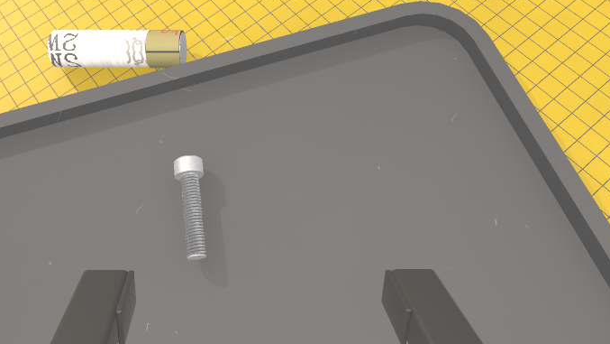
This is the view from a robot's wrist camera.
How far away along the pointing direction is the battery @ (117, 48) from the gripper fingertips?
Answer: about 10.7 centimeters
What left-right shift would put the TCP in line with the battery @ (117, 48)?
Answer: left 6.2 centimeters
